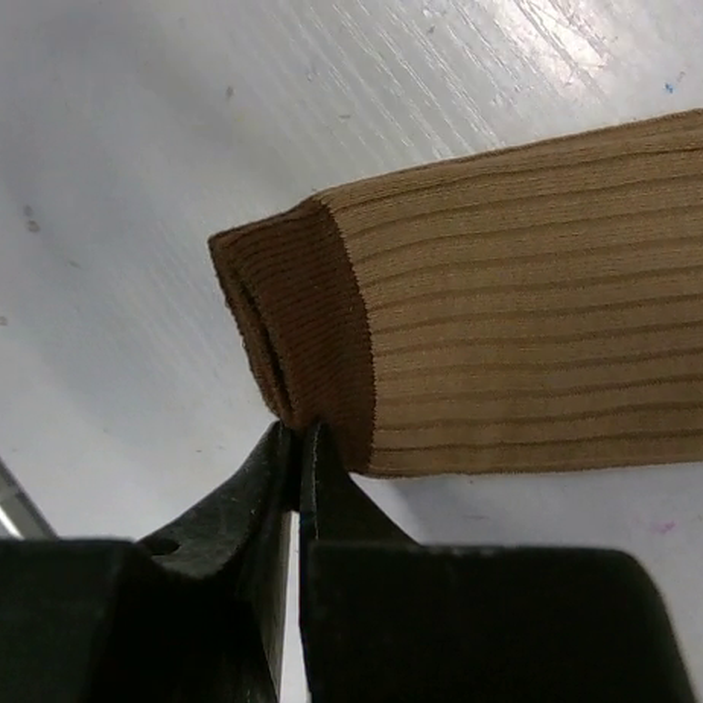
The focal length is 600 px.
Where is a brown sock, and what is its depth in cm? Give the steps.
Location: (572, 303)
Edge pixels: (502, 151), (525, 471)
Apparent span = √((525 − 502)² + (471 − 151)²) = 321 px
Real span ≈ 7.7 cm
Distance = focal length × real span / apparent span = 600 × 7.7 / 321 = 14.4 cm
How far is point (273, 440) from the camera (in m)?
0.13
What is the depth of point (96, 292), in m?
0.19
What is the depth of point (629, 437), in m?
0.14
